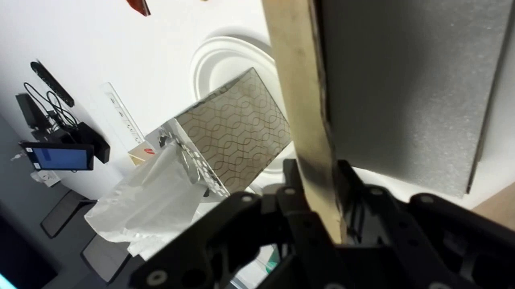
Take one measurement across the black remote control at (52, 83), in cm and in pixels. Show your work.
Real size ≈ 19.7 cm
Edges: (32, 61), (73, 106)
Size in pixels = √((73 − 32)² + (106 − 61)²) = 61 px
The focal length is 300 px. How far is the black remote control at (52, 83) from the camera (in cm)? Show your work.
Distance = focal length × real size / size in pixels = 300 × 19.7 / 61 = 96.9 cm
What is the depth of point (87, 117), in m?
1.015
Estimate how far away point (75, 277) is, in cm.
320.8
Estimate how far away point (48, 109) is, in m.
1.328
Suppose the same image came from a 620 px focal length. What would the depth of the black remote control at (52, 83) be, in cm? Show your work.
Distance = focal length × real size / size in pixels = 620 × 19.7 / 61 = 200.2 cm
